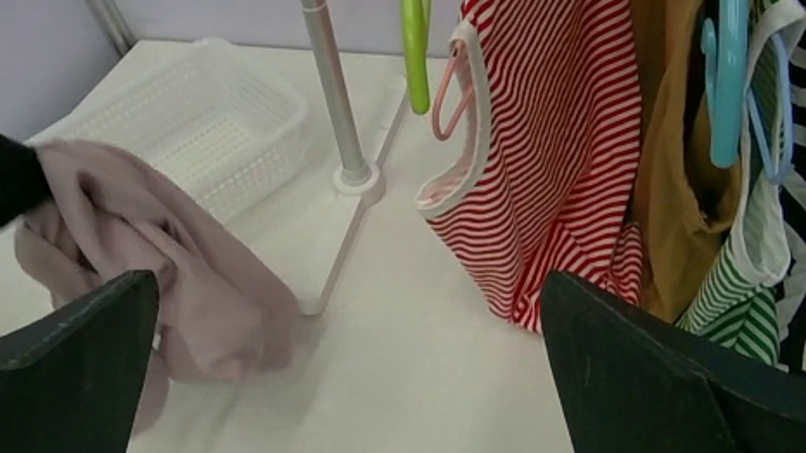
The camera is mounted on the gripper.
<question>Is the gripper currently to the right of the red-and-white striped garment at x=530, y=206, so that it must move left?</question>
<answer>no</answer>
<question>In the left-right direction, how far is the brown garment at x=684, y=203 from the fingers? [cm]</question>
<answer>22.0 right</answer>
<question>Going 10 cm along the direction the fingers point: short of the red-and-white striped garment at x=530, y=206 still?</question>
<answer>yes</answer>
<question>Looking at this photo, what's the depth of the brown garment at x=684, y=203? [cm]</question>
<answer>44.4</answer>
